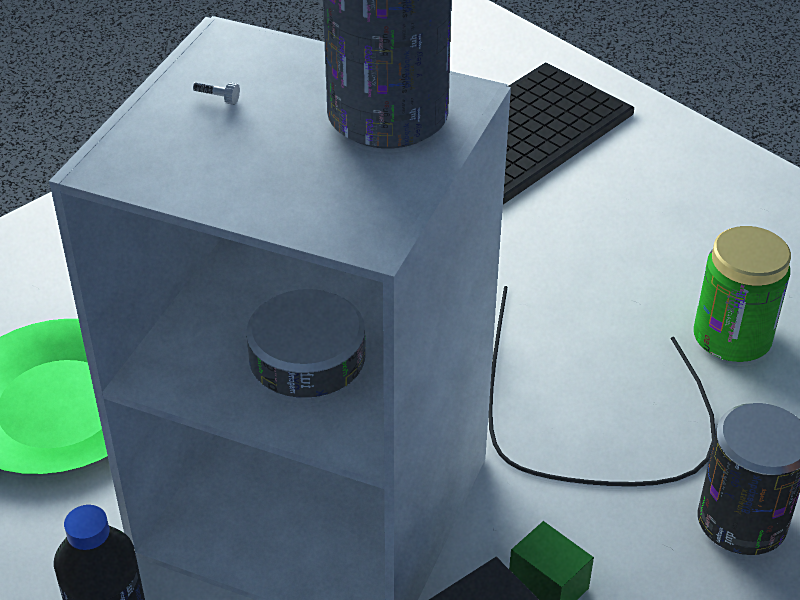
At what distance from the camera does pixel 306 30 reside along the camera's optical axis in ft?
10.487

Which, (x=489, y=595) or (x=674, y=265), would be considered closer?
(x=489, y=595)

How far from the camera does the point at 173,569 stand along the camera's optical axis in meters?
1.124

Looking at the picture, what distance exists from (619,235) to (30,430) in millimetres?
612

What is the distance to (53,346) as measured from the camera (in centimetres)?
129.8

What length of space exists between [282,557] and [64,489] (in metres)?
0.204

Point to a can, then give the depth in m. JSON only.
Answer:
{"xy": [752, 479], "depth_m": 1.072}

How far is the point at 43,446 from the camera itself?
47.87 inches

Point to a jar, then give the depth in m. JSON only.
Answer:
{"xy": [742, 293], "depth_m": 1.235}

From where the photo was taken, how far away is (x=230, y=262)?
3.620 feet

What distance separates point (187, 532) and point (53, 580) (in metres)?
0.112

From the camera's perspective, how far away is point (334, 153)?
35.25 inches

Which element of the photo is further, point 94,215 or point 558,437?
point 558,437

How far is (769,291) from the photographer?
48.58 inches

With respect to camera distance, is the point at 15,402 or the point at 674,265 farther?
the point at 674,265

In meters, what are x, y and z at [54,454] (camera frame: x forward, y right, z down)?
(1.203, -0.297, 0.133)

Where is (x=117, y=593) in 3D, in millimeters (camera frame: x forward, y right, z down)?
(1009, -204, 212)

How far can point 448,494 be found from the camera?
1.108 meters

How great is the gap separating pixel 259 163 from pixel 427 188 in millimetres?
109
